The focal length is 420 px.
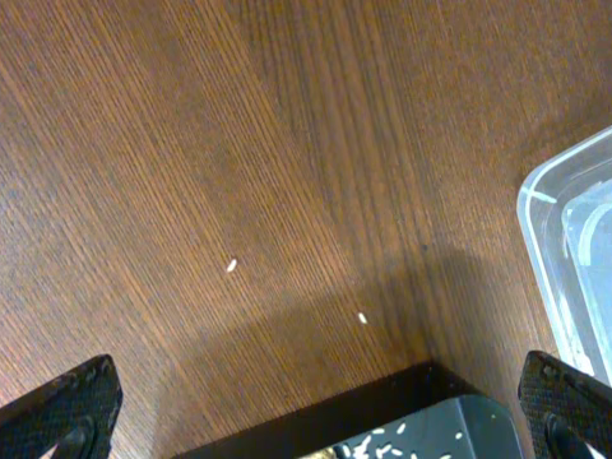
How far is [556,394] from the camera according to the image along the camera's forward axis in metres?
0.079

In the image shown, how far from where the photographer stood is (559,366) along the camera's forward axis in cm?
8.0

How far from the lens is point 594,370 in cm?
21.9

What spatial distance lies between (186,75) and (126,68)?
25 millimetres

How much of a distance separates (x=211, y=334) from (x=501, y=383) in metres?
0.157

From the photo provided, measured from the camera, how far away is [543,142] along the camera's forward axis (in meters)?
0.201

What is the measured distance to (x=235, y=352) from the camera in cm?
20.5

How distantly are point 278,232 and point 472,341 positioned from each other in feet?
0.385

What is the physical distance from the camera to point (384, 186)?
19.8 centimetres

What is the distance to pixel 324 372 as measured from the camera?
0.210 metres

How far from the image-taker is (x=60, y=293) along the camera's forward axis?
0.635ft

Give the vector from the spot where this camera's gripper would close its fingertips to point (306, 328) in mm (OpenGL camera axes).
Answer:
(-3, -15, -111)

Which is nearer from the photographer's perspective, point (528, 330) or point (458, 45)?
point (458, 45)

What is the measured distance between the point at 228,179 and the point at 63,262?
0.084 meters

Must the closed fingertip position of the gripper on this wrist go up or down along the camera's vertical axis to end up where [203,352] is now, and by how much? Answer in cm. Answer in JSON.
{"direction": "down", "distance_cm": 2.6}

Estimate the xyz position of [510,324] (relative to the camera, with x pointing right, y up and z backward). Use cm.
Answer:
(10.9, -5.1, -21.5)

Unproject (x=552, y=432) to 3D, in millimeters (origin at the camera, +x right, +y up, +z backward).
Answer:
(50, -42, -81)

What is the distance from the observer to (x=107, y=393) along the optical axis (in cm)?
9.2

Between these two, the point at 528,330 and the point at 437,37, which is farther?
the point at 528,330

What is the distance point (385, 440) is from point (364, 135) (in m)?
0.156

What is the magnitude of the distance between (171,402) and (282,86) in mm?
161

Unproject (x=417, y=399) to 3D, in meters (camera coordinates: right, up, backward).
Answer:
(0.053, -0.081, -0.193)

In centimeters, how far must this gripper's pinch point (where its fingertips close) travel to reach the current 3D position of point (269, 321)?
11.1

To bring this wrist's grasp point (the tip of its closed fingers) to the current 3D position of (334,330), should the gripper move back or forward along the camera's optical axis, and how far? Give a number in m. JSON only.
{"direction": "forward", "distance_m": 0.112}
